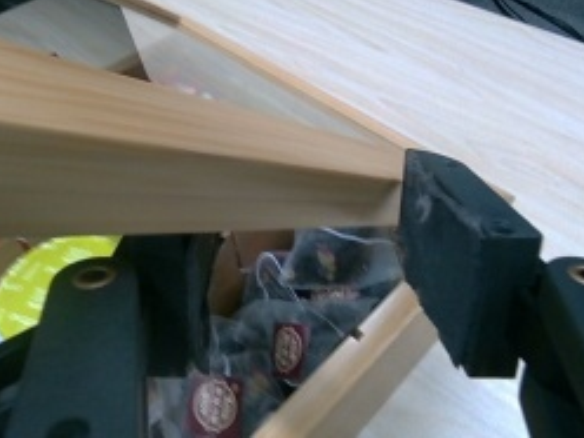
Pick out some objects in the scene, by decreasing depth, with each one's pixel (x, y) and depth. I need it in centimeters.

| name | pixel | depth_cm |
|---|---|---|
| red packet | [290, 340] | 19.1 |
| red packet | [213, 403] | 17.3 |

